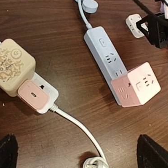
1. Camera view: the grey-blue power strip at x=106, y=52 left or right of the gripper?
right
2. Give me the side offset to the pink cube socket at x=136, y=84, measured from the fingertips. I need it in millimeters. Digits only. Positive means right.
97
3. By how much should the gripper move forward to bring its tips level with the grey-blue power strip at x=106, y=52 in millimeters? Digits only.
228
